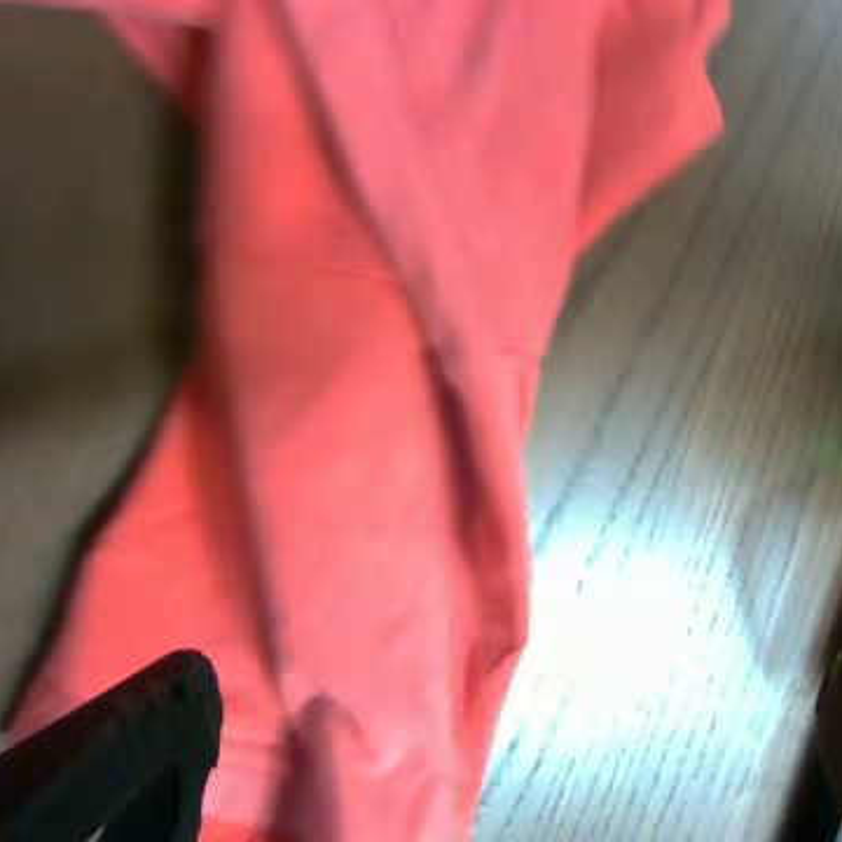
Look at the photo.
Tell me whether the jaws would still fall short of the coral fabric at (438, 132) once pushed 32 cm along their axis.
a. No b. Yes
a.
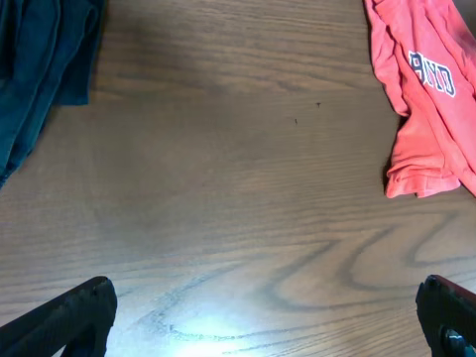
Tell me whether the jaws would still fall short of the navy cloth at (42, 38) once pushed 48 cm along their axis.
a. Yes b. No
b.
